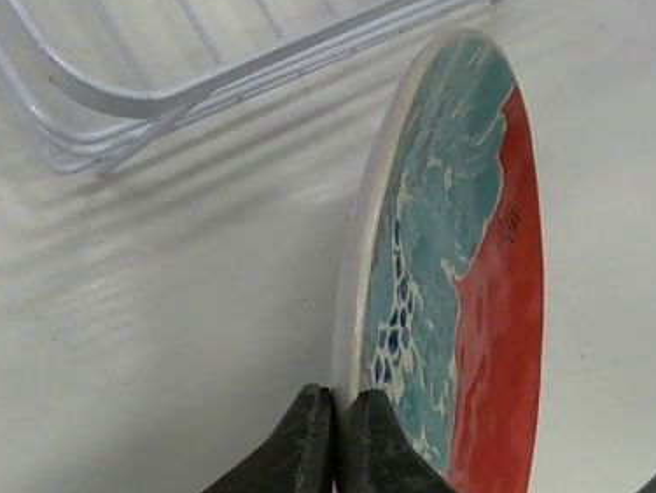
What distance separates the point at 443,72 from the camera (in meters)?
0.20

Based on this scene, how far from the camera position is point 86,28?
0.874ft

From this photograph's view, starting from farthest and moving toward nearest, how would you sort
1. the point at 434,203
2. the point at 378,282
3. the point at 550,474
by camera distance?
the point at 550,474 > the point at 434,203 > the point at 378,282

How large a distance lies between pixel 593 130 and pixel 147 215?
0.843 ft

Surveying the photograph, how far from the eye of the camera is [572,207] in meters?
0.36

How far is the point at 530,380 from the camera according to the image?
10.56 inches

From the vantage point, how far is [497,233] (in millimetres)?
253

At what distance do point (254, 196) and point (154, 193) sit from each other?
0.128 ft

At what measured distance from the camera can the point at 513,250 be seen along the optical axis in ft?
0.86

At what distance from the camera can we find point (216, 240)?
0.27m

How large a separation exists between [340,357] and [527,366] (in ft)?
0.50

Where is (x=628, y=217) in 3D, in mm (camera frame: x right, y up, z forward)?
(171, 17, 381)

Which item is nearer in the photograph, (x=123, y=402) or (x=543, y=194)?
(x=123, y=402)

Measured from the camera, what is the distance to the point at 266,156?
0.29 meters

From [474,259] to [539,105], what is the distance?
0.534ft

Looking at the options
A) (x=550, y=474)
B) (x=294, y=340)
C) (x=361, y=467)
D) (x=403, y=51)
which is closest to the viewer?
(x=361, y=467)

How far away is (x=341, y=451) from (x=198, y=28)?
21.9 cm

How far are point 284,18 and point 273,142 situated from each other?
0.195ft

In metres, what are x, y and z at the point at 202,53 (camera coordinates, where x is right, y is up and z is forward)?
(-0.050, 0.076, 0.286)

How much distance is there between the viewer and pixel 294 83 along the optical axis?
0.988ft

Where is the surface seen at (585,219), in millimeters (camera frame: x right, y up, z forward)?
(139, 15, 363)

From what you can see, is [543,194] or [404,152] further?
[543,194]

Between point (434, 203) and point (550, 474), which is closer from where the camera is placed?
point (434, 203)
